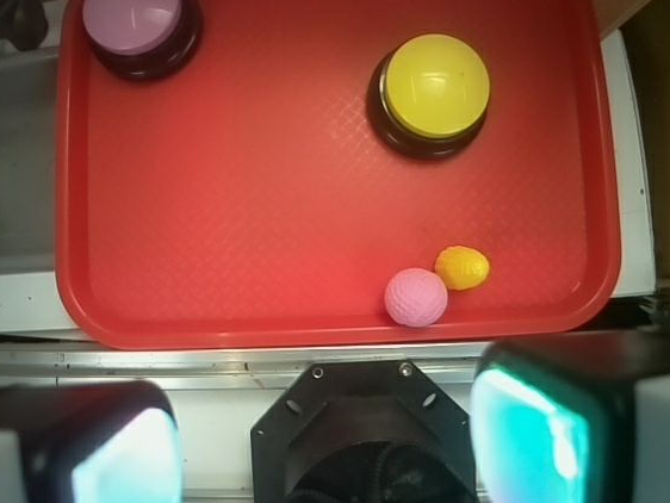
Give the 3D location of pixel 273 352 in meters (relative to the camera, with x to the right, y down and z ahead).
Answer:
(-0.044, 0.072, 0.279)

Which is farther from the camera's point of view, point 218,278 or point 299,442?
point 218,278

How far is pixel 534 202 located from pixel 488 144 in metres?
0.056

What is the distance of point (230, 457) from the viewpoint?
277 millimetres

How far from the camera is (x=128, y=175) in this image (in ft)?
0.942

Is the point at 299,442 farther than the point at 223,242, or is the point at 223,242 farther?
the point at 223,242

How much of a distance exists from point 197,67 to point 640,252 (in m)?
0.376

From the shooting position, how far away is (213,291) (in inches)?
11.24

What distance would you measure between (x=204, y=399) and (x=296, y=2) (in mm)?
305

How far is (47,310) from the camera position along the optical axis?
0.924ft

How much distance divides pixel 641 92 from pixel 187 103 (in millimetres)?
359

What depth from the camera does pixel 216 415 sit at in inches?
10.96

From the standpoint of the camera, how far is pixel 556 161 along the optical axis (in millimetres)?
297

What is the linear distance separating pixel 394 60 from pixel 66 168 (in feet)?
0.804

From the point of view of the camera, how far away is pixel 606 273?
0.282 m

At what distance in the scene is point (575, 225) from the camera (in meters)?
0.295

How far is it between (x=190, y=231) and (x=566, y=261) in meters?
0.283

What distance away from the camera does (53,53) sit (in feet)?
0.951

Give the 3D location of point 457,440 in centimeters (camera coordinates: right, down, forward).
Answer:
(8.4, 12.9, 26.2)

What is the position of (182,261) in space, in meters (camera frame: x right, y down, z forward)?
(-0.111, 0.007, 0.286)
